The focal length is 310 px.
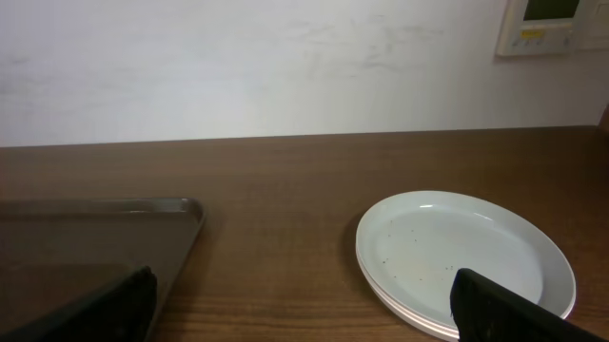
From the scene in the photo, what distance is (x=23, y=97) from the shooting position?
1.986ft

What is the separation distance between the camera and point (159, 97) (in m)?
0.597

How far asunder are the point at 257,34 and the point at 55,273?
1.464 feet

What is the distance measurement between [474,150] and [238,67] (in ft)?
1.463

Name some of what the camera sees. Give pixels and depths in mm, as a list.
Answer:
- pale top plate (466, 256): 313 mm

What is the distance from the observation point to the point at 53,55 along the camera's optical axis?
1.851 ft

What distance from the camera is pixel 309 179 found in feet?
1.561

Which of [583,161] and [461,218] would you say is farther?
[583,161]

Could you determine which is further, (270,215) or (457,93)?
(457,93)

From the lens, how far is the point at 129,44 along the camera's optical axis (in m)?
0.550

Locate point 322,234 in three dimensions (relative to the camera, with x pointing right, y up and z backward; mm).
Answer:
(24, -76, -364)

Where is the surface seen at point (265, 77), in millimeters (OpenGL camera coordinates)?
(-68, 172, -574)

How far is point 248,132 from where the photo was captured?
63.0cm

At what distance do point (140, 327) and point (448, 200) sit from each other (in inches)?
14.17

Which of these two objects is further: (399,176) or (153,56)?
(153,56)

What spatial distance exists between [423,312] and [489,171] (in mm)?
305

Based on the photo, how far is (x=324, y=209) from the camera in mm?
407

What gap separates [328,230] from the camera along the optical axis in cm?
37.0
